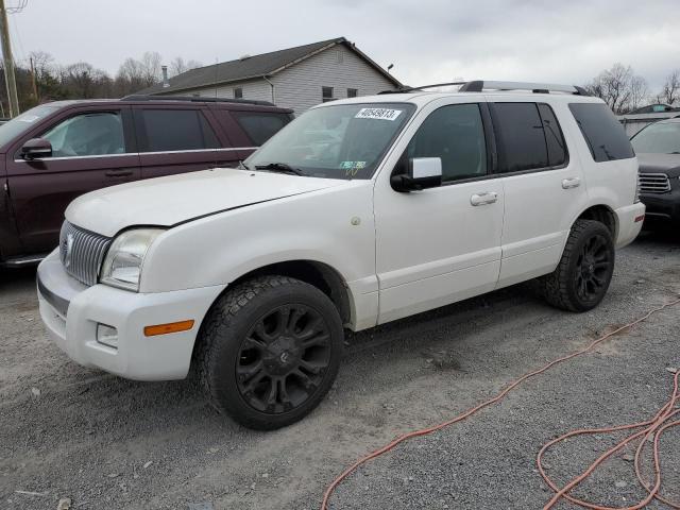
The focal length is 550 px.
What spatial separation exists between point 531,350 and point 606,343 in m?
0.61

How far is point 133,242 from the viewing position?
2652mm

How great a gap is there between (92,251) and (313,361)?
4.30 feet

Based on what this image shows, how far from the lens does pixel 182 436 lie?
9.82ft

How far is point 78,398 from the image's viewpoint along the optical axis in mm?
3363

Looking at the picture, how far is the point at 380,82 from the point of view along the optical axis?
30.0 metres

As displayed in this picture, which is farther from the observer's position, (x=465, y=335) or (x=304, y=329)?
(x=465, y=335)

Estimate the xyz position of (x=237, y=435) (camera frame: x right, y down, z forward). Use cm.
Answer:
(-56, 98, 300)

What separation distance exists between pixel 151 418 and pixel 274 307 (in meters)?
1.06

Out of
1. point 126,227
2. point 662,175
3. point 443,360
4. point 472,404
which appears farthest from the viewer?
point 662,175

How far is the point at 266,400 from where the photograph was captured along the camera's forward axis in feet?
9.66

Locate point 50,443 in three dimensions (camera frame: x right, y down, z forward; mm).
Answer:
(-1530, 997, 2910)

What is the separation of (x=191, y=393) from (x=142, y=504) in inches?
39.6

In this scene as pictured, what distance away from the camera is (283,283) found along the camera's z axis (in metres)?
2.91

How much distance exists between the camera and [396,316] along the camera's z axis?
11.5 ft

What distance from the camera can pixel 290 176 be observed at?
343 cm

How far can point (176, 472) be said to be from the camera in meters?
2.68

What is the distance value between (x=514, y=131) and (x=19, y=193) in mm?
4438

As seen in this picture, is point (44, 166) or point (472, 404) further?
point (44, 166)

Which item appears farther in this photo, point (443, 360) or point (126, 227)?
point (443, 360)

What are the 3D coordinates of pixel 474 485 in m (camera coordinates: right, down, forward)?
(0.63, 1.07, 2.56)

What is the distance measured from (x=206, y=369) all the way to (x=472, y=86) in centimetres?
279

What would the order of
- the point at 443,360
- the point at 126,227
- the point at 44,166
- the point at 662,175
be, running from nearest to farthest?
the point at 126,227 → the point at 443,360 → the point at 44,166 → the point at 662,175
